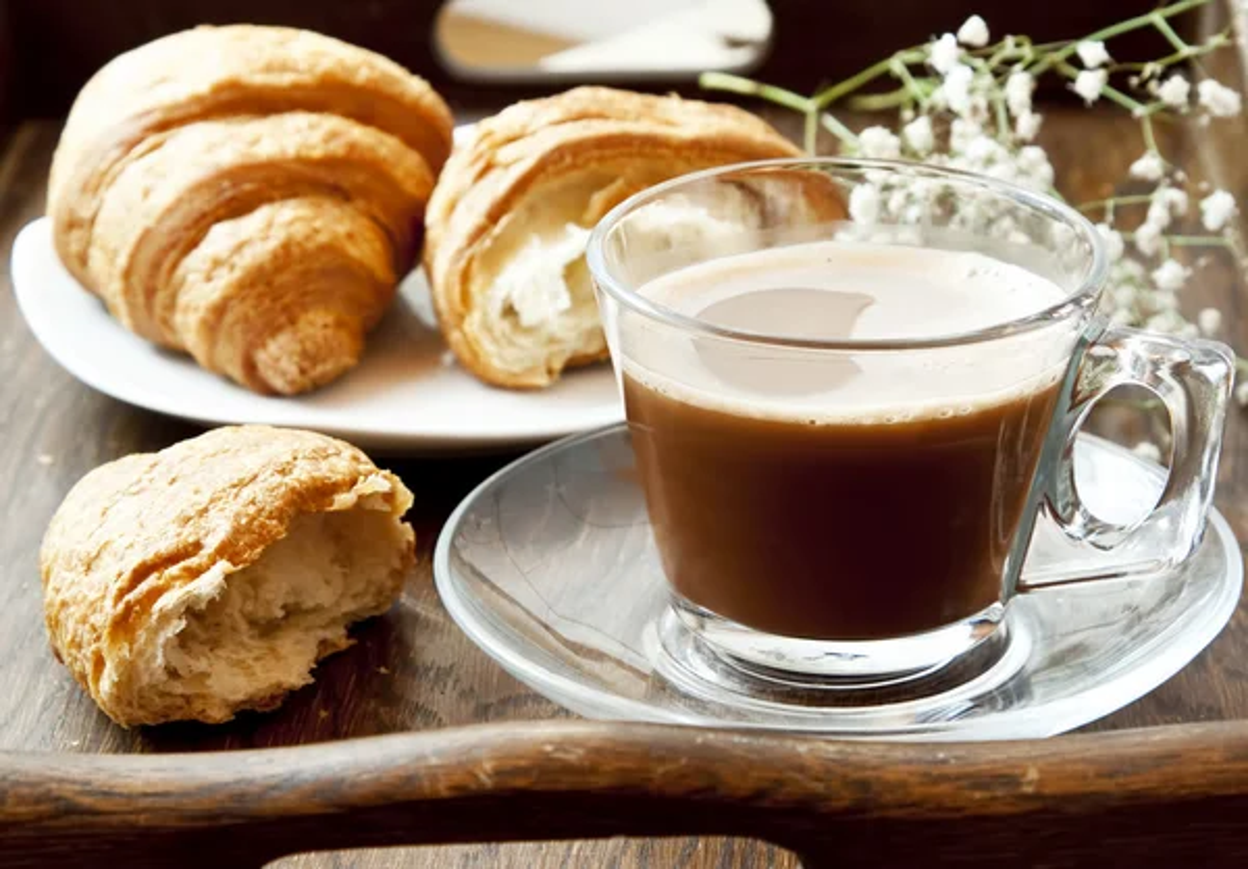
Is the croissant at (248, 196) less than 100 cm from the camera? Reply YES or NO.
YES
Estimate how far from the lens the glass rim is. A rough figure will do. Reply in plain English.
The range from the camera to the glass rim is 43 cm.
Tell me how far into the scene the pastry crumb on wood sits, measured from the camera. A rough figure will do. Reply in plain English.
The pastry crumb on wood sits 46 cm from the camera.
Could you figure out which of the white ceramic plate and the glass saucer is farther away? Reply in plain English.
Between the white ceramic plate and the glass saucer, the greater distance from the camera belongs to the white ceramic plate.
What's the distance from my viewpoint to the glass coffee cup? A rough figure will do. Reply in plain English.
The distance from the camera to the glass coffee cup is 44 cm.
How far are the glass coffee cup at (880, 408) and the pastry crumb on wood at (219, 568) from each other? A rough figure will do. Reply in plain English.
The pastry crumb on wood at (219, 568) lies at a distance from the glass coffee cup at (880, 408) of about 11 cm.
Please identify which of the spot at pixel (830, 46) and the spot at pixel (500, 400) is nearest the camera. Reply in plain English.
Of the spot at pixel (500, 400) and the spot at pixel (830, 46), the one nearer the lens is the spot at pixel (500, 400).
